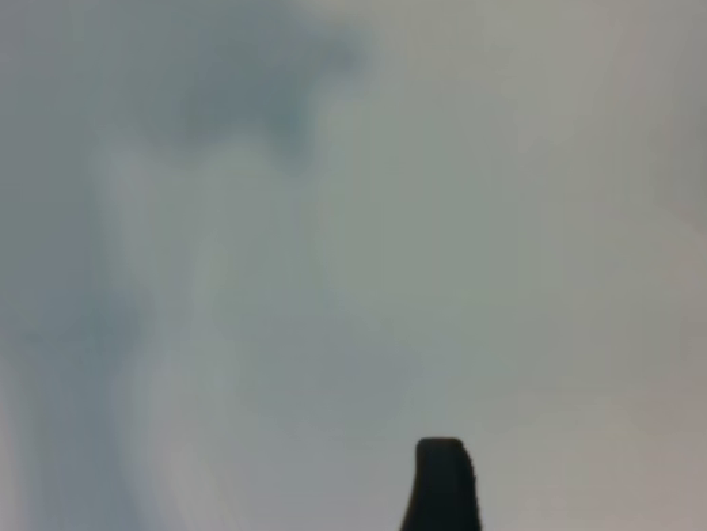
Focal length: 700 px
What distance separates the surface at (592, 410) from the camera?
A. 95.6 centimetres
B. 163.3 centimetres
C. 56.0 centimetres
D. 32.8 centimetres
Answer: D. 32.8 centimetres
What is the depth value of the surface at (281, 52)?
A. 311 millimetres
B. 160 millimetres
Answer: A. 311 millimetres
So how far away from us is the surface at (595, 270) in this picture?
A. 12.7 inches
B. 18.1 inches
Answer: A. 12.7 inches
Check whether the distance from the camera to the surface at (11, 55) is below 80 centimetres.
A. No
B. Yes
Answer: B. Yes
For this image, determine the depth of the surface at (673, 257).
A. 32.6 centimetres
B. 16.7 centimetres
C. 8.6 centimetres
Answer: A. 32.6 centimetres
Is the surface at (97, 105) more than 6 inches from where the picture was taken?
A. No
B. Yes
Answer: B. Yes
